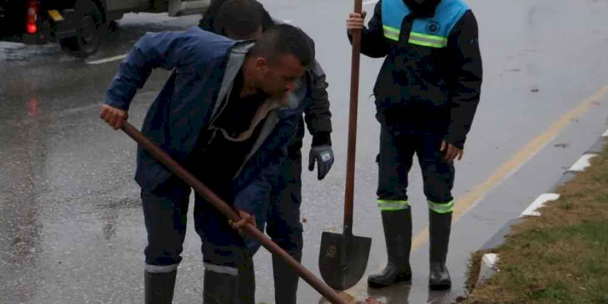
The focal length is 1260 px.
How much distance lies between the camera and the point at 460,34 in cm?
628

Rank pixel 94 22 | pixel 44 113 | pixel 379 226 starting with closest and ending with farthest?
pixel 379 226 → pixel 44 113 → pixel 94 22

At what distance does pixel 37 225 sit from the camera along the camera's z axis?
24.9ft

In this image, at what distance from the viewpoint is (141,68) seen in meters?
5.00

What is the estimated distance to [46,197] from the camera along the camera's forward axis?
827 cm

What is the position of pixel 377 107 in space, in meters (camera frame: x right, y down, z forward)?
(0.39, -0.23, 6.65)

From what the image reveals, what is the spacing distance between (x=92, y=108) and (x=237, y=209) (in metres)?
6.60

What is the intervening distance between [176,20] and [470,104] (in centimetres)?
1246

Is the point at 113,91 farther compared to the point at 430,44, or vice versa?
the point at 430,44

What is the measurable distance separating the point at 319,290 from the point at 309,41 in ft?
3.57

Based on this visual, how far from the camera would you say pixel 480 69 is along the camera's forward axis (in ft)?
20.8

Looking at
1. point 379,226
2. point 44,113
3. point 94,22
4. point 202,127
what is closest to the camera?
point 202,127

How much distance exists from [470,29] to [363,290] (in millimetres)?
1486

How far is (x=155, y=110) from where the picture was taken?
5.11m

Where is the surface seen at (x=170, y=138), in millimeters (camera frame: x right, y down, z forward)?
(-539, -53, 5073)

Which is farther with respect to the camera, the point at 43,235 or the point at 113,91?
the point at 43,235

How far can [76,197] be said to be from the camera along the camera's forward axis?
327 inches

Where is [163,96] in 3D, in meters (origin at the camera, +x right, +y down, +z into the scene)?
(-0.57, -0.22, 5.11)

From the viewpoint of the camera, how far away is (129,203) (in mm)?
8202

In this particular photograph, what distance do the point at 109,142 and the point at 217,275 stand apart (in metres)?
4.98

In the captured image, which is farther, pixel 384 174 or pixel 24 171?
pixel 24 171

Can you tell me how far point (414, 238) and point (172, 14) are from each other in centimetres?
932

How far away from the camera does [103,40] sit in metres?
15.3
